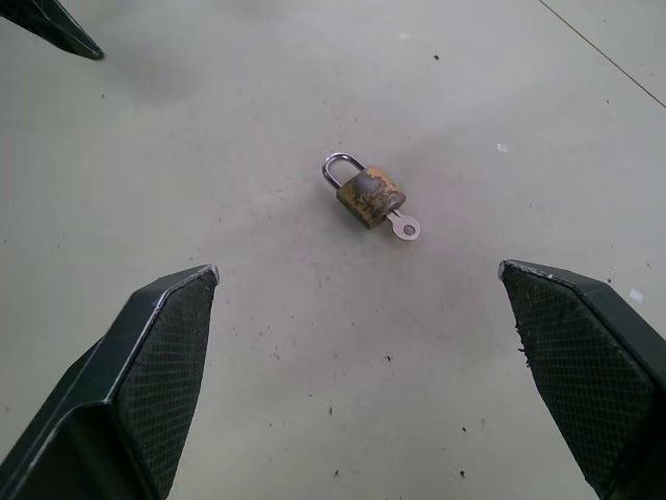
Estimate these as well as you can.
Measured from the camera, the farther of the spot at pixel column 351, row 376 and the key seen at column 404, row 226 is the key seen at column 404, row 226.
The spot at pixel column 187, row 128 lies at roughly 21.8 centimetres from the camera.
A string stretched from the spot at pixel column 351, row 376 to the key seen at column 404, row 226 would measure 7.1 centimetres.
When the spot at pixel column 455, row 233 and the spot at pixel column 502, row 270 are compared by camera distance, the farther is the spot at pixel column 455, row 233.
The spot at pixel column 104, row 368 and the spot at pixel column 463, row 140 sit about 19.7 centimetres from each other.
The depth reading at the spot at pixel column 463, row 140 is 21.0 centimetres.
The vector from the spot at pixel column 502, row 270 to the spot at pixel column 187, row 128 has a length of 17.8 centimetres.
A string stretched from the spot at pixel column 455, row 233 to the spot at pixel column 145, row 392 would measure 15.2 centimetres.
